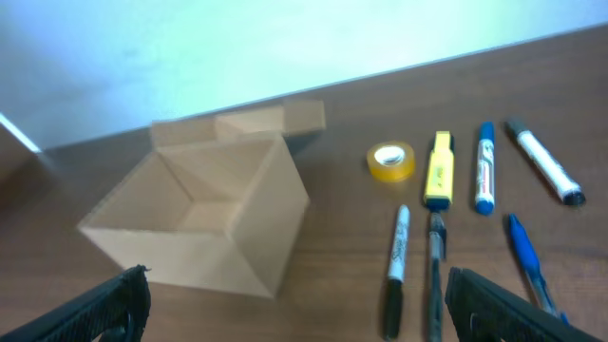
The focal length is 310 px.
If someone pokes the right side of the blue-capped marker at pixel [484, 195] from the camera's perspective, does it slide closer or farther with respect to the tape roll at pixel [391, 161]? Closer.
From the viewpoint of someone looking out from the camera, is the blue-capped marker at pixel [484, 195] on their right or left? Right.
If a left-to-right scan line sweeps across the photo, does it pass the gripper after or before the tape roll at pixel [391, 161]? Before.
